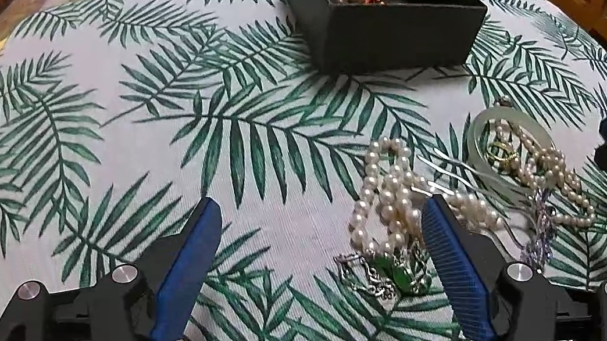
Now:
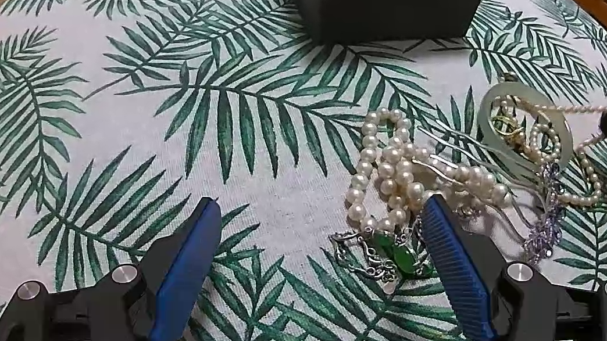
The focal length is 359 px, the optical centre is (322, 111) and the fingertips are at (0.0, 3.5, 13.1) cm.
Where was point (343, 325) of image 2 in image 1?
[346, 338]
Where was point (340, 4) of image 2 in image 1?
[344, 37]
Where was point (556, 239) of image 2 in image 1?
[546, 259]
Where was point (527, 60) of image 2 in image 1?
[525, 84]
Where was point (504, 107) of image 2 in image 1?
[500, 132]
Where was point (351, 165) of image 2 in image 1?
[354, 192]
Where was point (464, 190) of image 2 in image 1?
[459, 215]
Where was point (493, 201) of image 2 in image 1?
[486, 224]
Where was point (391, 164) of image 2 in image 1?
[391, 191]
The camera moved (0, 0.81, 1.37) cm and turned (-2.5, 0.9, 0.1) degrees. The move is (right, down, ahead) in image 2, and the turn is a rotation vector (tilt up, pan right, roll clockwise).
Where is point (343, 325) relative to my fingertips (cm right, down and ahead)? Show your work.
Same point in image 1: (346, 338)
Lens distortion: too large to triangulate
Estimated depth ≈ 12.0 cm
Right of the camera ≈ 0.8 cm
Down from the camera ≈ 8.3 cm
From the fingertips = (right, down, depth) - fingertips = (0.8, 8.3, 12.0) - (0.0, 3.5, 13.1) = (0.8, 4.8, -1.1) cm
Between the fingers? no
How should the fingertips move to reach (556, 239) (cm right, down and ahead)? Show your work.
Same point in image 1: (546, 259)
Lens distortion: noticeable, but triangulation still works here
Corrected for the turn = (546, 259) rotated by (2.5, -0.9, -0.1) degrees = (535, 239)
Parallax in x = 535 - 556 = -21 px
Pixels from centre = 535 - 322 = 213 px
Depth = (focal length · move right - pixels from centre · move ahead) / parallax = (359 · 0 - 213 · 1.37) / (-21) = (0 - 291.81) / (-21) = -291.81 / (-21) = 13.9 cm
Right of the camera ≈ 11.3 cm
Down from the camera ≈ 6.3 cm
From the fingertips = (right, down, depth) - fingertips = (11.3, 6.3, 13.9) - (0.0, 3.5, 13.1) = (11.3, 2.8, 0.8) cm
Between the fingers? no
